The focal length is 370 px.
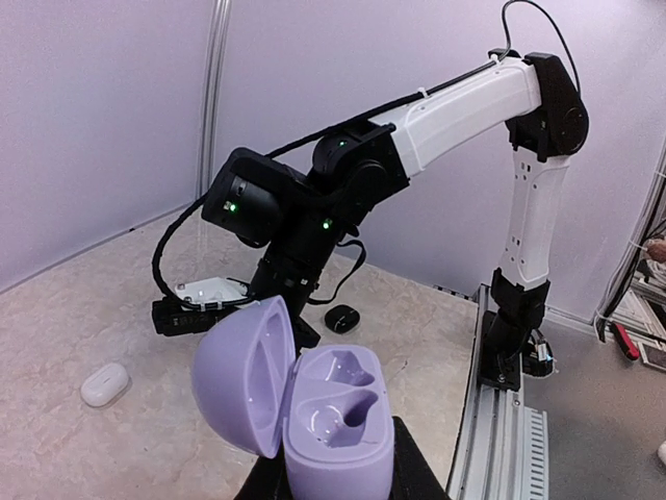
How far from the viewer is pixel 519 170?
1.316 ft

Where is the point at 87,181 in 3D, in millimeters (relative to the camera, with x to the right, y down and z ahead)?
(-478, -134, 595)

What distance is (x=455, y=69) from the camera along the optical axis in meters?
0.62

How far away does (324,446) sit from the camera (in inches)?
2.45

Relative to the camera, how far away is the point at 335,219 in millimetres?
309

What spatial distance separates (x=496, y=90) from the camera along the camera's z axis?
0.30 meters

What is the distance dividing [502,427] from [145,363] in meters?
0.47

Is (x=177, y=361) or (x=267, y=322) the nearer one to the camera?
(x=267, y=322)

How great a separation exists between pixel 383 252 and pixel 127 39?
2.335 feet

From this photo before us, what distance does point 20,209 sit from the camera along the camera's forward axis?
465 millimetres

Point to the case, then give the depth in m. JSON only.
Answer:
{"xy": [338, 418], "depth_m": 0.072}

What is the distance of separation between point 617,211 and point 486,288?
1.085ft

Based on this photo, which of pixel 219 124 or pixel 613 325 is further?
pixel 219 124

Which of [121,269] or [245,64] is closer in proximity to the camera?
[121,269]

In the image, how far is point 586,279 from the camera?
0.65 m

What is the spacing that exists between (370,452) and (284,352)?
33 millimetres

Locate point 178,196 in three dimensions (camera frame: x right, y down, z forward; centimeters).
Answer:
(-39.4, -13.7, 86.9)

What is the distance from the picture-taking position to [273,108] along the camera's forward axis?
0.80 metres
